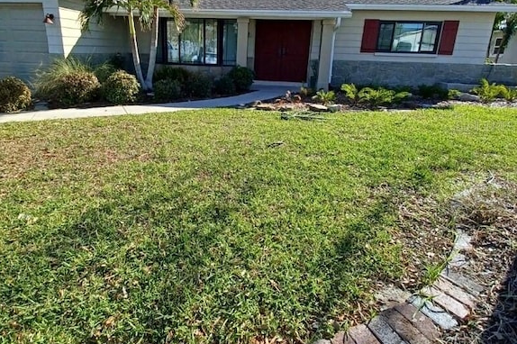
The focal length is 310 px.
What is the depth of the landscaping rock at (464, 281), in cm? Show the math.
Opposite edges: (443, 270), (480, 292)
True span: about 28.6 cm
Span in the image = sqrt((480 - 443)^2 + (292 - 270)^2) = 43 px
Distance = focal length * true span / span in the image = 310 * 28.6 / 43 = 206.2 cm
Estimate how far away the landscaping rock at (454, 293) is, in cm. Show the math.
Opposite edges: (437, 281), (474, 305)
True span: about 28.1 cm
Span in the image = sqrt((474 - 437)^2 + (305 - 281)^2) = 44 px
Distance = focal length * true span / span in the image = 310 * 28.1 / 44 = 198.0 cm
